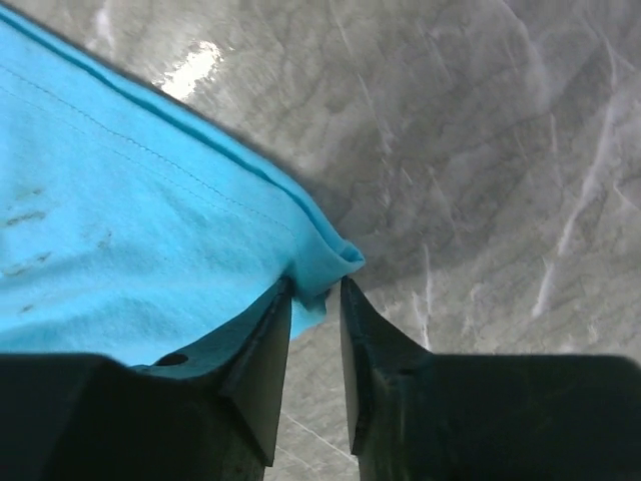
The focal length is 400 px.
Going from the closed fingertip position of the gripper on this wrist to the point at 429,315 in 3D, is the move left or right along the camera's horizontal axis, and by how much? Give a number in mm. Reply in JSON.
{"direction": "right", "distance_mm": 45}

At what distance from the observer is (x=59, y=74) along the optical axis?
11.2 centimetres

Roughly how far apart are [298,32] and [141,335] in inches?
5.24

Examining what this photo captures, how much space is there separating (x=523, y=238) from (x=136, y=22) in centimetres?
13.8

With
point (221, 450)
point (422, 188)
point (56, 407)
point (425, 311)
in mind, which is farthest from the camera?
point (425, 311)

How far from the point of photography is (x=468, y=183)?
0.128m

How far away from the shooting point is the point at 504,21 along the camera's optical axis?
0.104 m

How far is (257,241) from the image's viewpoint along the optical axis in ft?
0.460

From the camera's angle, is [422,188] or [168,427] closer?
[168,427]

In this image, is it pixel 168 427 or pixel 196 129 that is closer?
pixel 168 427

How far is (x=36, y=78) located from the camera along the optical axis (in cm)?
11.3

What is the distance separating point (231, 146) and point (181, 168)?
1.9cm

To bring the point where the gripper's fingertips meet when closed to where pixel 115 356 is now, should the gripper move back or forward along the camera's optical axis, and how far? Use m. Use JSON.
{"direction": "forward", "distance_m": 0.022}

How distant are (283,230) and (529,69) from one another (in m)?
0.089

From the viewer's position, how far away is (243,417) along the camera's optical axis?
71 mm

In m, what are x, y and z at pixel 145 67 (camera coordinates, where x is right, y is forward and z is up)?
(-0.052, 0.112, 0.049)

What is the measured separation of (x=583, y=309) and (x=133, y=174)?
17.3cm

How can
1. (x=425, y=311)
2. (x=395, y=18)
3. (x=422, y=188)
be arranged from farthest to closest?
(x=425, y=311)
(x=422, y=188)
(x=395, y=18)

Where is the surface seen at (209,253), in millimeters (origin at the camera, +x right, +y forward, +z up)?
(-43, 143, -5)

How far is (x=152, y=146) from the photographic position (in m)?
0.123

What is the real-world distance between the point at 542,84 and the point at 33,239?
178 millimetres

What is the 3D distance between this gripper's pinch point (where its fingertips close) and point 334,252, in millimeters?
20

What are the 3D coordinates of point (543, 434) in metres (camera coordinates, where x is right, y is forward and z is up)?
(0.016, 0.030, -0.015)

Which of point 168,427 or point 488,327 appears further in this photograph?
point 488,327

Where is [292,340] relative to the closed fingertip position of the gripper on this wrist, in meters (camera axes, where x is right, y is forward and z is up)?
(-0.010, 0.016, -0.024)

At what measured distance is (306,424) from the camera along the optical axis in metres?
0.195

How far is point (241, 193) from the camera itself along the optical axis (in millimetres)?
131
